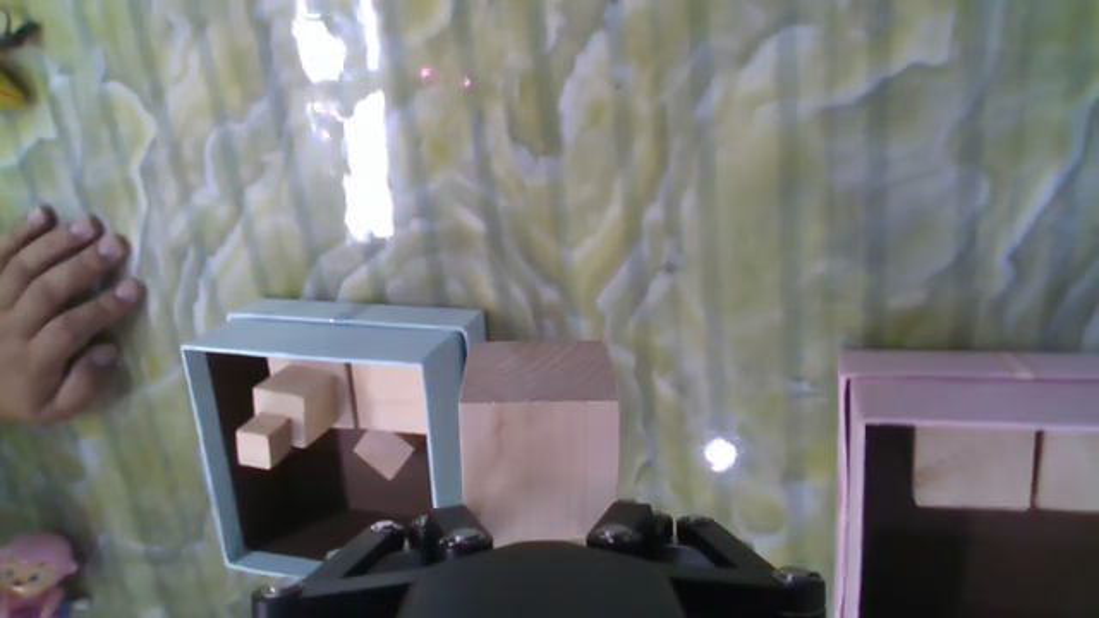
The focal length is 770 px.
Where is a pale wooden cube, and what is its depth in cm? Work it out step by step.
Location: (296, 393)
Endpoints: (273, 375), (332, 426)
Size in the image = √((332 - 273)² + (426 - 375)²) = 78 px
Physical size ≈ 4.1 cm
Depth = focal length × physical size / size in the image = 770 × 4.1 / 78 = 40.5 cm
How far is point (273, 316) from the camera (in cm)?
45.9
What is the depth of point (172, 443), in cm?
56.0
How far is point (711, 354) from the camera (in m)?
0.426
